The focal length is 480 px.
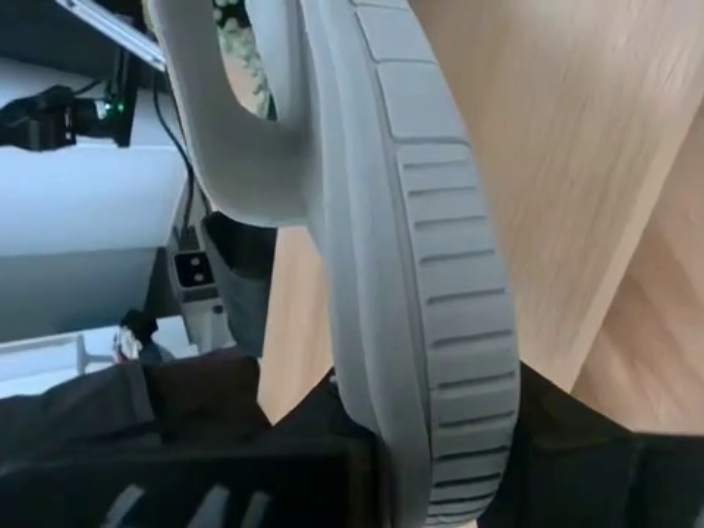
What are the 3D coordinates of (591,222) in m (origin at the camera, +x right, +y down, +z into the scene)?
(0.067, -0.012, 0.128)

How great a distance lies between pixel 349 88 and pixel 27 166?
353.2cm

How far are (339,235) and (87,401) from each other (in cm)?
86.4

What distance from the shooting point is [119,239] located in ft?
12.60

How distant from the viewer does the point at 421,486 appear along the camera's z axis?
66 millimetres

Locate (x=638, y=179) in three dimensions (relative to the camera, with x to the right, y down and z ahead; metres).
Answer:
(0.073, -0.021, 0.116)

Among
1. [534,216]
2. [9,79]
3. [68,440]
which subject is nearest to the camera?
[534,216]

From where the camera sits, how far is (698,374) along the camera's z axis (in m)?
0.15

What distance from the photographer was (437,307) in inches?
2.56

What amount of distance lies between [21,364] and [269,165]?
421.2 centimetres

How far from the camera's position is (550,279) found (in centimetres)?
14.2

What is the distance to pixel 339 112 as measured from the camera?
7.4 centimetres

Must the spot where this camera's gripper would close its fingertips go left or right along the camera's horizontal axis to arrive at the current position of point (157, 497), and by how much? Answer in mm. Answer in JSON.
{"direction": "left", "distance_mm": 31}

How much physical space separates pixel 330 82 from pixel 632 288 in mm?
145

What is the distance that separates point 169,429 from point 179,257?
37.8 cm

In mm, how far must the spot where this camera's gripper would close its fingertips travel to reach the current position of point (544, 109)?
80

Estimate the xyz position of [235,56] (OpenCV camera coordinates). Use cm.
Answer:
(-8.8, -15.8, 36.6)

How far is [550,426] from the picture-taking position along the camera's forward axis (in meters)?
0.06

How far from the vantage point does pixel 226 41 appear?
14.19 inches

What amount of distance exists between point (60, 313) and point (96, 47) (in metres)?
2.12

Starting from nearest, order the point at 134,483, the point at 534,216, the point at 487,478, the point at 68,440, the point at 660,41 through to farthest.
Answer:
the point at 134,483, the point at 487,478, the point at 660,41, the point at 534,216, the point at 68,440

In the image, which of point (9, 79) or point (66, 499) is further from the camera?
point (9, 79)

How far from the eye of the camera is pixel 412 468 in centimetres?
6.5

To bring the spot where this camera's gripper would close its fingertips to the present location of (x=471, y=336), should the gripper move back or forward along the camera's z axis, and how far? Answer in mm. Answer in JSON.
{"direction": "back", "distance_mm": 44}

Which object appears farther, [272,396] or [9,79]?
[9,79]

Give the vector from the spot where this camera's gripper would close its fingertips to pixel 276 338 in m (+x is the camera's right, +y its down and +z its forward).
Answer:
(-0.065, 0.029, 0.206)

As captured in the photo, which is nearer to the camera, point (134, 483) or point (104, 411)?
point (134, 483)
